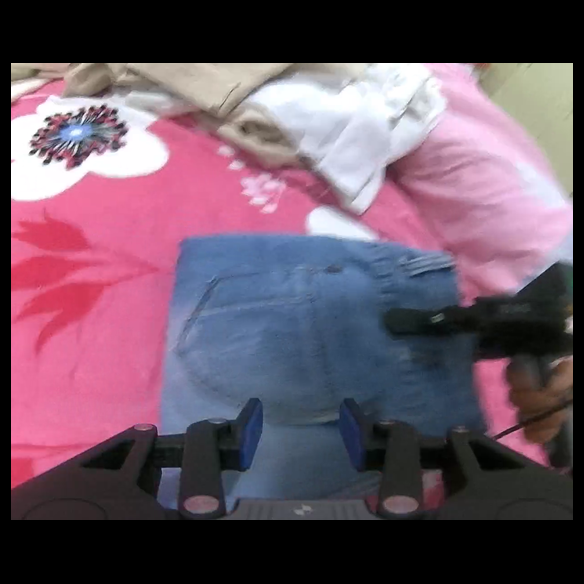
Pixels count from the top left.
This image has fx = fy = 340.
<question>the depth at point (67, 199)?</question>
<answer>Approximately 0.255m.</answer>
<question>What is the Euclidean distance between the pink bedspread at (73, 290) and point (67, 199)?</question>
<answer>Around 0.102m.</answer>
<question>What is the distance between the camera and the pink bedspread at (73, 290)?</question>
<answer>0.220m.</answer>
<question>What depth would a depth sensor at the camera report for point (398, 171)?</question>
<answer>That's 0.484m.</answer>
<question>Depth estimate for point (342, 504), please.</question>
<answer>It's about 0.056m away.</answer>
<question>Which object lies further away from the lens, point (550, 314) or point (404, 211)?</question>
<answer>I think point (404, 211).</answer>
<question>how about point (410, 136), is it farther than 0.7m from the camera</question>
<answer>no</answer>
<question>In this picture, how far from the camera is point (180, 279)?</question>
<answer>Point (180, 279) sits about 0.235m away.</answer>
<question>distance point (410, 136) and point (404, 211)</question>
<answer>0.117m or so.</answer>
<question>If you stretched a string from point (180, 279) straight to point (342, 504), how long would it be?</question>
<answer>About 0.208m.</answer>
